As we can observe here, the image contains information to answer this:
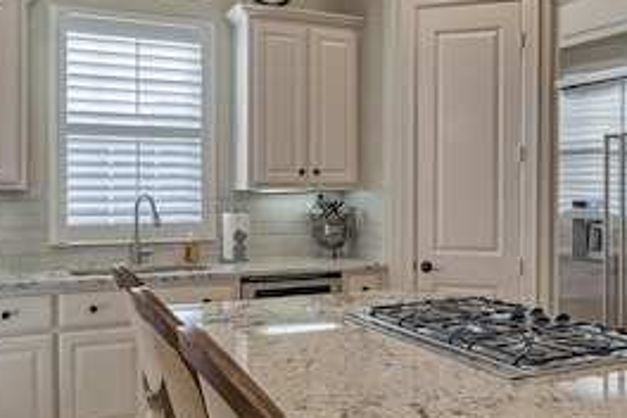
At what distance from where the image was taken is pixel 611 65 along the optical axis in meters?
3.44

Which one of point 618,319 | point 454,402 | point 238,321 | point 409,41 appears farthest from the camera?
point 409,41

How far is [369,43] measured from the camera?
4521 millimetres

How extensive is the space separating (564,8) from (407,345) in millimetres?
2568

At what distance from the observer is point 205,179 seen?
4.59 m

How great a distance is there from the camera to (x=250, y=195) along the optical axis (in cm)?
471

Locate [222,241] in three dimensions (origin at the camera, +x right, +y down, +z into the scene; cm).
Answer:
(-54, 19, 458)

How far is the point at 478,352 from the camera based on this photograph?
173 centimetres

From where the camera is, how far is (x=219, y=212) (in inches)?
182

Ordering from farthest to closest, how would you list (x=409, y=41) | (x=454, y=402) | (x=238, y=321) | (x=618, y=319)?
(x=409, y=41) > (x=618, y=319) > (x=238, y=321) > (x=454, y=402)

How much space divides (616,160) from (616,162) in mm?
11

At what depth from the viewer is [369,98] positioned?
14.8 feet

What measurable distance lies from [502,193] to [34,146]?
8.40 ft

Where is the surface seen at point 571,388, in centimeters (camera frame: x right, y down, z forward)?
(53, 37, 148)

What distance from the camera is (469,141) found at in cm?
406

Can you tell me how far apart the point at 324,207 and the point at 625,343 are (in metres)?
3.03

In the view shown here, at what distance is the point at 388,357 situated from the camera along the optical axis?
71.2 inches

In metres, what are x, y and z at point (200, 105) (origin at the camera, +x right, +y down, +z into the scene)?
(-0.67, -0.63, 4.57)

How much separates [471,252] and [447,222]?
217 mm

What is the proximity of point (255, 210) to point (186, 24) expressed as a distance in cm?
119

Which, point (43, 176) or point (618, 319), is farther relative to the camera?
point (43, 176)

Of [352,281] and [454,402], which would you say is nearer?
[454,402]
